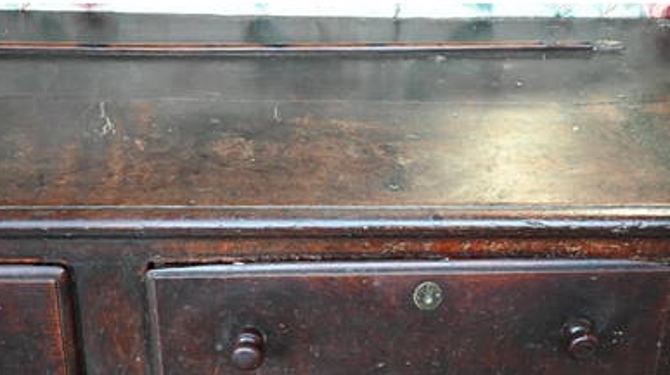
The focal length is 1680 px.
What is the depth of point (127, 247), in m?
1.660
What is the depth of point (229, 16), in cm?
193.1
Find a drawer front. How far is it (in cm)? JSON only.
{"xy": [409, 334], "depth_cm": 171.8}
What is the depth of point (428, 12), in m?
1.936
